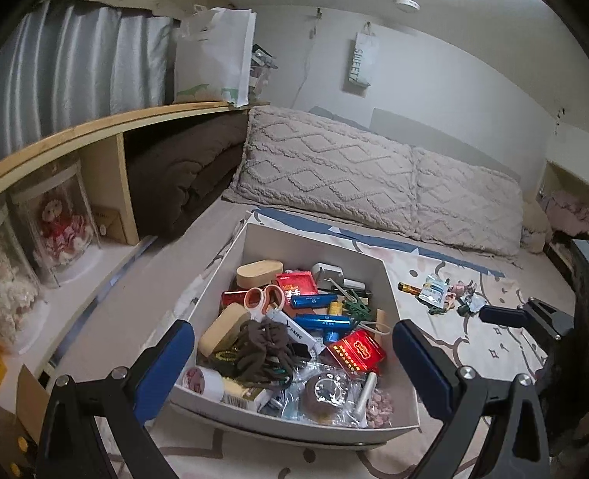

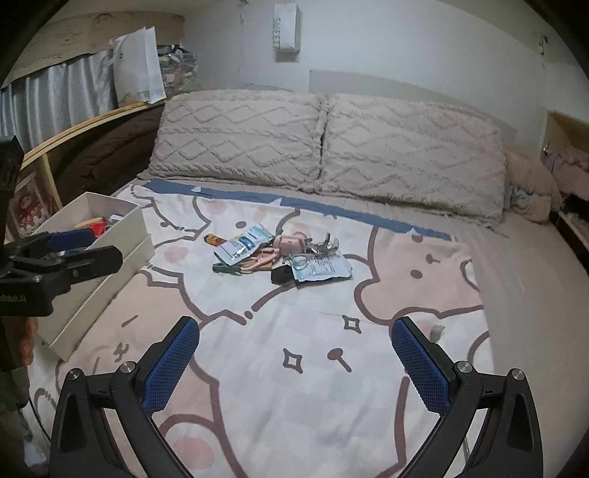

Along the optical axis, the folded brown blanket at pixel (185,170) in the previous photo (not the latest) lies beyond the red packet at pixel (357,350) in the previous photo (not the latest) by 195mm.
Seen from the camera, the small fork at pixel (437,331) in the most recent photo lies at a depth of 276mm.
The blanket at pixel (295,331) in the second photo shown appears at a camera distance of 294mm.
